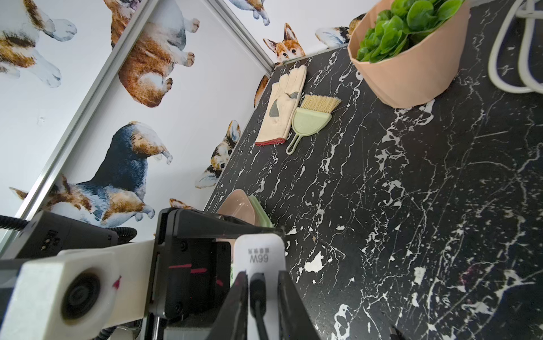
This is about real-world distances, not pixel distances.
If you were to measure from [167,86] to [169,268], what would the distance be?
0.631 m

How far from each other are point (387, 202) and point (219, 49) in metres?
0.687

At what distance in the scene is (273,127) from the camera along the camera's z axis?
22.41 inches

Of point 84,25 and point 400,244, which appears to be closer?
point 400,244

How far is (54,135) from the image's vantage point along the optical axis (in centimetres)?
49.9

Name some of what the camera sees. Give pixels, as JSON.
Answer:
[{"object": "black cable plug", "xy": [258, 282]}]

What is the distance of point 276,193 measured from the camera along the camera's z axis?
0.469 metres

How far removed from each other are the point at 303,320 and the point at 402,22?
0.308 meters

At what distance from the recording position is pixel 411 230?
10.18 inches

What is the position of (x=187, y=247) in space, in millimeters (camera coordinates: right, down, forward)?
(-58, 53, 146)

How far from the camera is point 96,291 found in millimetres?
89

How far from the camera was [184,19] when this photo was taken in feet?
1.963

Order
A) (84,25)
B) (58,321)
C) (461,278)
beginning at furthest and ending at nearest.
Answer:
1. (84,25)
2. (461,278)
3. (58,321)

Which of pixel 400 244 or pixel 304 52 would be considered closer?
pixel 400 244

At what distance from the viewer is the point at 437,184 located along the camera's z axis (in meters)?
0.259

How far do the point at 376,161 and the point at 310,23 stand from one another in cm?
43.6

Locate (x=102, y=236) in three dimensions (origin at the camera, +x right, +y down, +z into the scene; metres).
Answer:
(-0.142, 0.052, 0.167)

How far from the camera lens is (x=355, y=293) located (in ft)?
0.900
